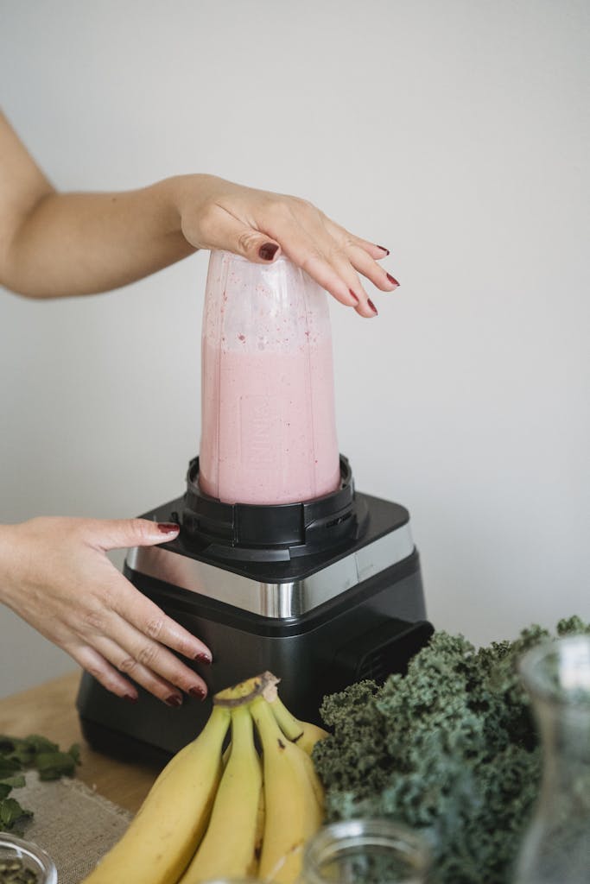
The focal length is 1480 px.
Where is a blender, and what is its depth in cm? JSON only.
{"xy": [268, 524], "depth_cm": 98.2}
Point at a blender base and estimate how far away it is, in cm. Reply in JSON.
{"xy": [270, 642], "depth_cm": 94.7}
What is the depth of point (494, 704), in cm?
82.6
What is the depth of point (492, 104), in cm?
122.0
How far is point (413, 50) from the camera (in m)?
1.266
